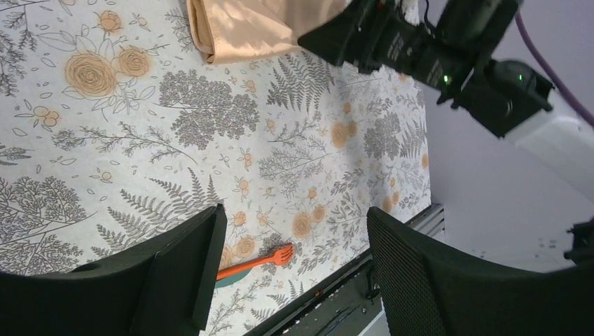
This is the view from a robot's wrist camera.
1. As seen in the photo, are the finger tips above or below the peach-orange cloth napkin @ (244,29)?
below
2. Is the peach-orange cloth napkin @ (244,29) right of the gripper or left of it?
left
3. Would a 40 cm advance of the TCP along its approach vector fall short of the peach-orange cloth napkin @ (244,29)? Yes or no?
no
